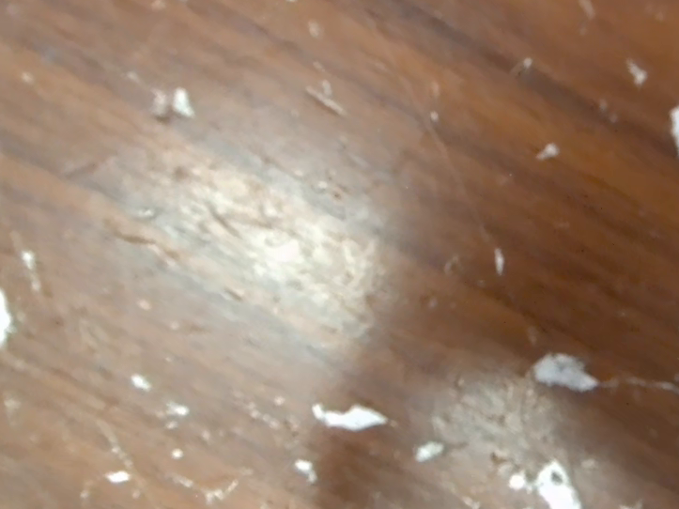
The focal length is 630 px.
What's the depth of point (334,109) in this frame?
Close to 84 mm.
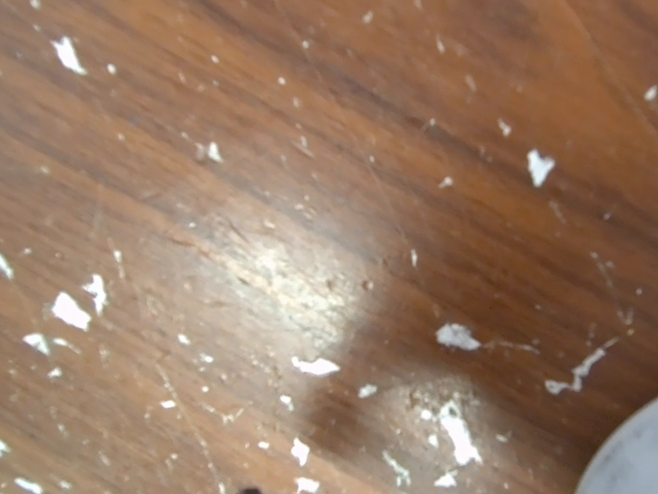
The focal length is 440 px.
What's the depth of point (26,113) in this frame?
Close to 110 mm.
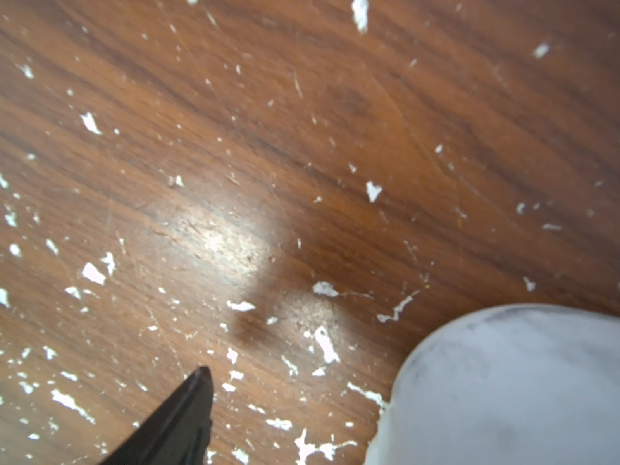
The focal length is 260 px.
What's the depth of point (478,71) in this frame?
Close to 70 mm.
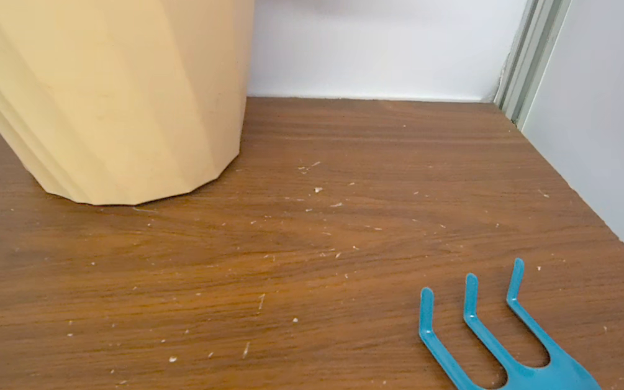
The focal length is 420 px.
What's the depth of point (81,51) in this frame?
Close to 218 mm.
